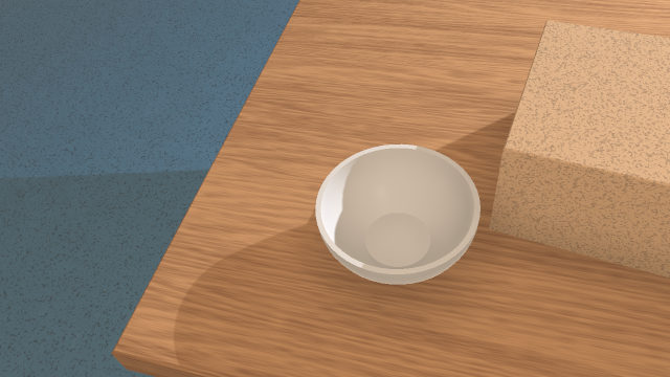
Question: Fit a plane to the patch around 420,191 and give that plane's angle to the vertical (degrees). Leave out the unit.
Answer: 45

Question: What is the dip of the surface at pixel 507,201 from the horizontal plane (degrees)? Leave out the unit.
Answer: 90

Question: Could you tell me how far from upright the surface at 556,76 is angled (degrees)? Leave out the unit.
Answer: 90

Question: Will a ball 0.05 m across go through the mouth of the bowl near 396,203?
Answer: Yes

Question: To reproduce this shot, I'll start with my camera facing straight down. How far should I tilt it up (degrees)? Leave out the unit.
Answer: 40

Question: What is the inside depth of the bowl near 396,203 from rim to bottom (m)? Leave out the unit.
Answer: 0.04

